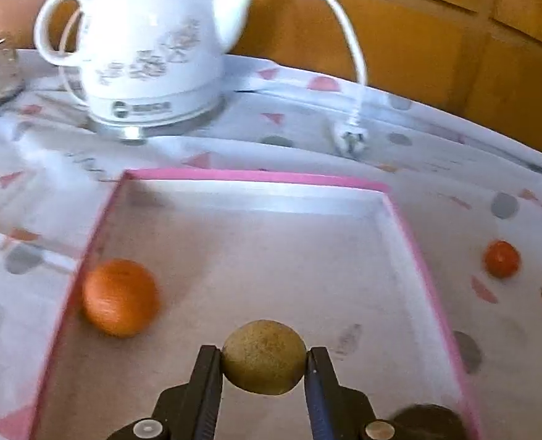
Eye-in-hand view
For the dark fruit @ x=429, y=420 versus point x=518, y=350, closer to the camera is the dark fruit @ x=429, y=420.
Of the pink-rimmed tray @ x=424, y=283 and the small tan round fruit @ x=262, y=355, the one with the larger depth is the pink-rimmed tray.
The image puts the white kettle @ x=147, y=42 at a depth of 28.6 centimeters.
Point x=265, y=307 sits 20.2 centimeters from the camera.
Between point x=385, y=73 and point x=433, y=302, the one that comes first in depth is point x=433, y=302.
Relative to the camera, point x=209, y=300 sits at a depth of 20.2 centimeters.
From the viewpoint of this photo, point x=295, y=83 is 41.3 centimeters away.
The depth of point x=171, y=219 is 24.8 centimeters.
